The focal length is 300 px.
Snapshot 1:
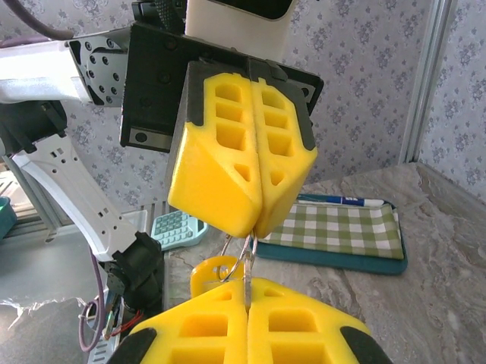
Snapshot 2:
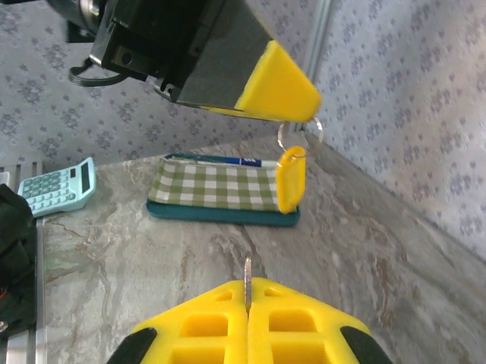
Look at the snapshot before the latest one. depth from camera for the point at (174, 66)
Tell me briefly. Around 13.4 cm.
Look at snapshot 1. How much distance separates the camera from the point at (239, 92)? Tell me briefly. 11.6 cm.
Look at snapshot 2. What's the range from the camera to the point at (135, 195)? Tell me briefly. Depth: 61.2 cm.
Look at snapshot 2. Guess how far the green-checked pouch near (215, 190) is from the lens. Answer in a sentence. I'd say 64.1 cm.
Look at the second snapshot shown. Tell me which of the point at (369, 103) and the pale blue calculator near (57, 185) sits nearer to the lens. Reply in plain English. The pale blue calculator near (57, 185), by the look of it.
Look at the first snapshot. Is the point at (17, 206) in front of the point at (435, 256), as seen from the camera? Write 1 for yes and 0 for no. 0
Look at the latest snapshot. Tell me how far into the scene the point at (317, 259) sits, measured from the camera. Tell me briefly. Depth: 52.6 cm.
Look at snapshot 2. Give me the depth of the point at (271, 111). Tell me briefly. Somewhere near 14.2 cm.
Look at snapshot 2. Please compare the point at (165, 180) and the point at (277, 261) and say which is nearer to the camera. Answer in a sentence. Pretty sure it's the point at (277, 261).
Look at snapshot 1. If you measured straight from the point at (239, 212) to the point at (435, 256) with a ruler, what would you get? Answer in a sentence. The distance is about 61.8 cm.
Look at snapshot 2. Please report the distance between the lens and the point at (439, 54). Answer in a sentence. It's roughly 58.1 cm from the lens.
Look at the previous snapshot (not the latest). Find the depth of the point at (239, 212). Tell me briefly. Maybe 9.2 cm.
